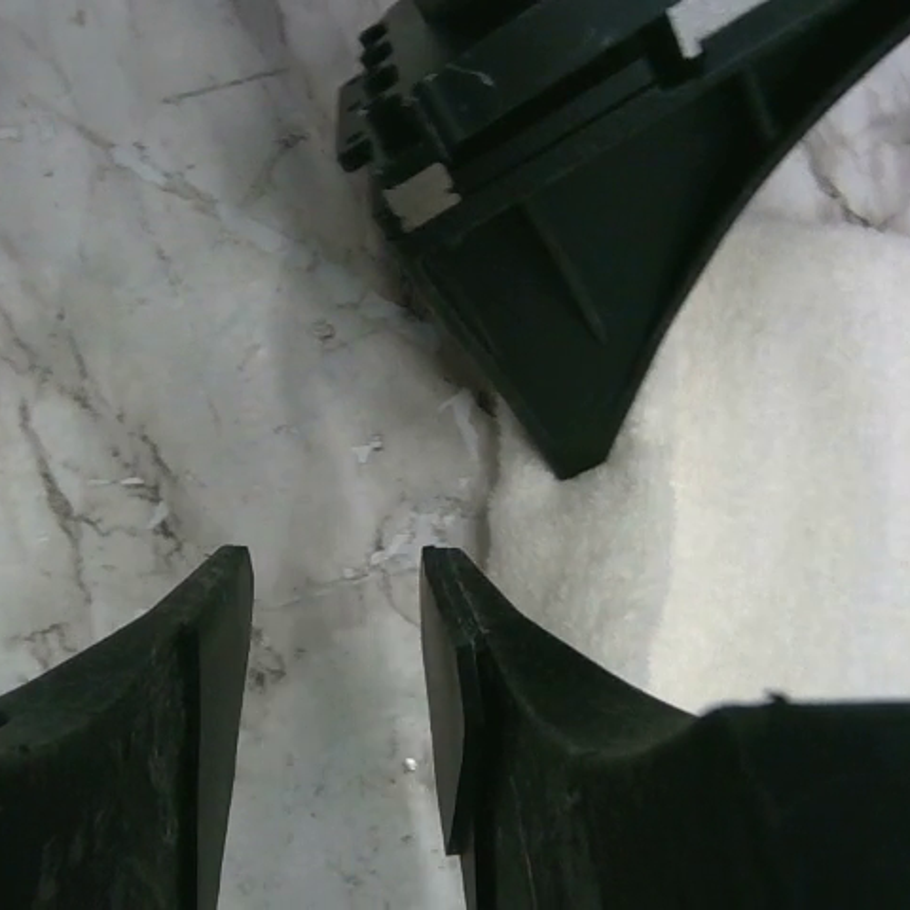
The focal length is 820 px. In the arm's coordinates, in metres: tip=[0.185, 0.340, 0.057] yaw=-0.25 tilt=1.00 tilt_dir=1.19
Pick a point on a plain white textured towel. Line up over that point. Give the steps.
Plain white textured towel: at (857, 526)
Going straight down, the gripper lands at: (308, 560)
Error right in the image ≈ 0.135 m
Error up in the image ≈ 0.006 m
Image right, in the arm's axes = (cos(yaw), sin(yaw)) = (cos(-0.25), sin(-0.25)) = (0.969, -0.247)
Image up, in the arm's axes = (-sin(yaw), cos(yaw)) = (0.247, 0.969)
Move = error right × image right + error up × image up = 0.135 × (0.969, -0.247) + 0.006 × (0.247, 0.969) = (0.132, -0.028) m
New position = tip + move = (0.185, 0.340) + (0.132, -0.028) = (0.317, 0.312) m
Distance to move = √(0.132² + (-0.028)²) = 0.135 m
Lined up to begin with (within 0.02 m)? 0.135 ≥ 0.02, so no
